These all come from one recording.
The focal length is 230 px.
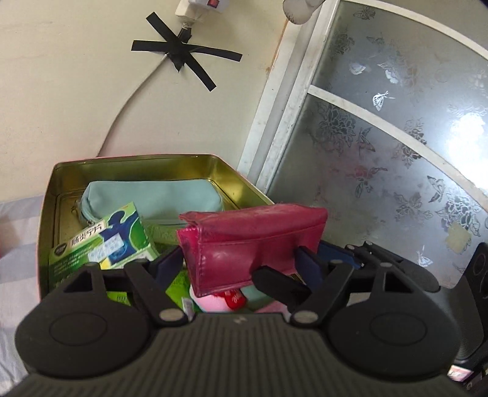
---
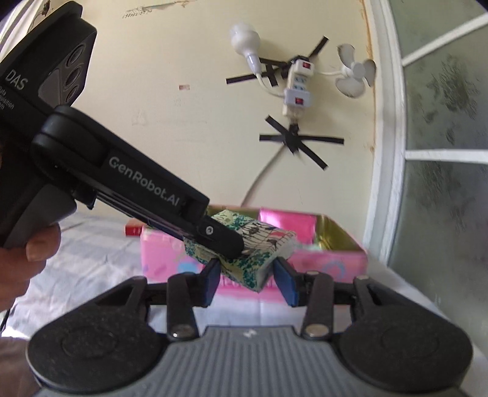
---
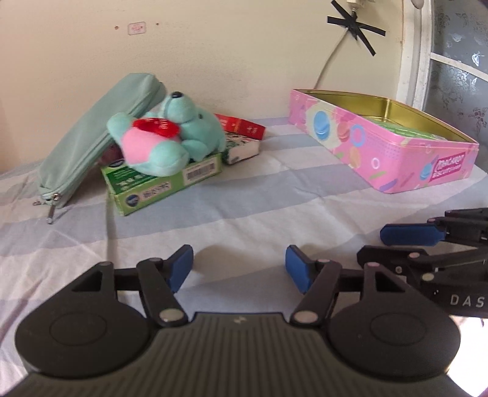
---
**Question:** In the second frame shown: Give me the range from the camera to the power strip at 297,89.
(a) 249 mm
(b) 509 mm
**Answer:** (b) 509 mm

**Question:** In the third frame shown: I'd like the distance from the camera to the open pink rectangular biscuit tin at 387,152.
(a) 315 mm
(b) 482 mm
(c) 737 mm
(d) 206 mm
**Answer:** (d) 206 mm

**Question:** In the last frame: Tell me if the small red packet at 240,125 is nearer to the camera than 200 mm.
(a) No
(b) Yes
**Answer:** (a) No

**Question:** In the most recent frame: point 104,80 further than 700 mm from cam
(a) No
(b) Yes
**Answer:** (a) No

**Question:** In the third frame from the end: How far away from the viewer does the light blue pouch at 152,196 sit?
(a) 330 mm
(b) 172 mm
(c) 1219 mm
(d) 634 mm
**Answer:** (a) 330 mm

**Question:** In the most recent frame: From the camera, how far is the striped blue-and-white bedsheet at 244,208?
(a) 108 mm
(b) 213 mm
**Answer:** (b) 213 mm

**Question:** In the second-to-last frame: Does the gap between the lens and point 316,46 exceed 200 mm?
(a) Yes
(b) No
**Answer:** (a) Yes

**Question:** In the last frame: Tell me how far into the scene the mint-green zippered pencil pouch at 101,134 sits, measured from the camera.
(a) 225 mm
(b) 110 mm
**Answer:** (a) 225 mm

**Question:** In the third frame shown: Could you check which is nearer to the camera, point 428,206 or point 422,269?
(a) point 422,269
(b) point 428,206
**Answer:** (a) point 422,269

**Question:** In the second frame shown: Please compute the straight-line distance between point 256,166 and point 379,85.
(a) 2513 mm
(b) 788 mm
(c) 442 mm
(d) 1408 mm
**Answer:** (c) 442 mm

